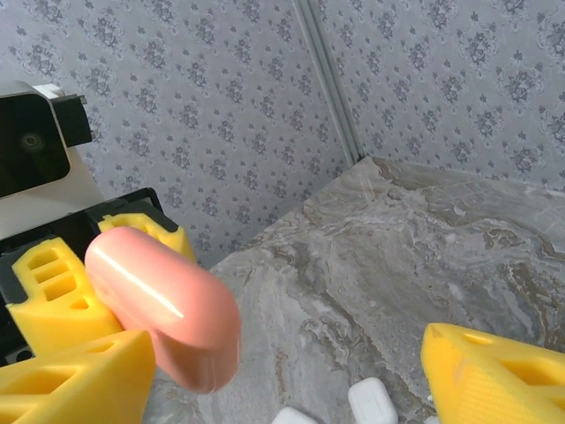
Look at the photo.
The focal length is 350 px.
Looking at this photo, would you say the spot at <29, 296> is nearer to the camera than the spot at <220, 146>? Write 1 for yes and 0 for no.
1
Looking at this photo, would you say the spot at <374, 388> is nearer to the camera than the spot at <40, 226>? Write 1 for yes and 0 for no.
0
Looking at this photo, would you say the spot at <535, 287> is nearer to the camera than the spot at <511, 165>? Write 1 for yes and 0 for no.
1
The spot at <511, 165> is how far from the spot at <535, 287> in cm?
approximately 26.7cm
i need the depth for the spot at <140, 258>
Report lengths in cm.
approximately 10.1cm
